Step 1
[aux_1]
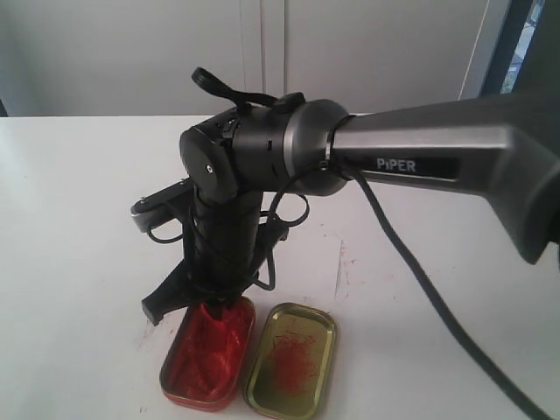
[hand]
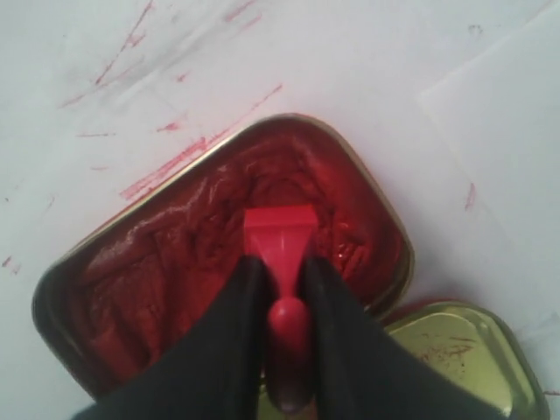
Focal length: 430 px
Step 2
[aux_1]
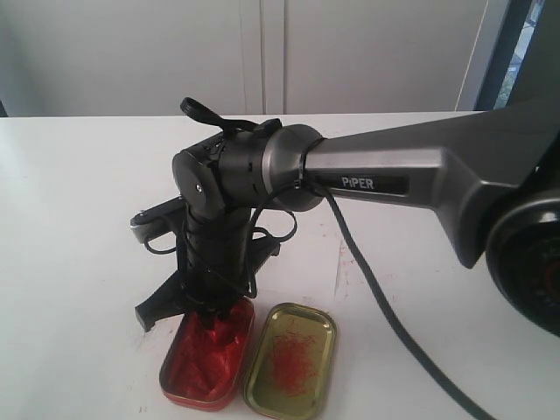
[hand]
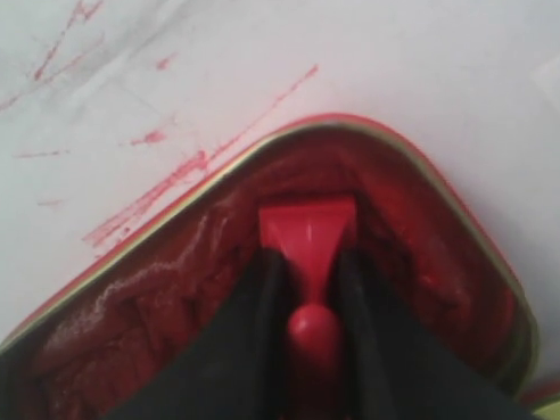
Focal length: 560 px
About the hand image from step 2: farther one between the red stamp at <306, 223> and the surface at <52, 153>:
the surface at <52, 153>
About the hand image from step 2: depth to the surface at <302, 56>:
133 mm
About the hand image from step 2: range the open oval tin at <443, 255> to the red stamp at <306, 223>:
39 mm
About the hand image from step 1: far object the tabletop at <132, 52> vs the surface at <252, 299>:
the tabletop at <132, 52>
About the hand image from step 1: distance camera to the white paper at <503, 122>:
163 mm
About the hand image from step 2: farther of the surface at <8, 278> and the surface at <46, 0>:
the surface at <8, 278>
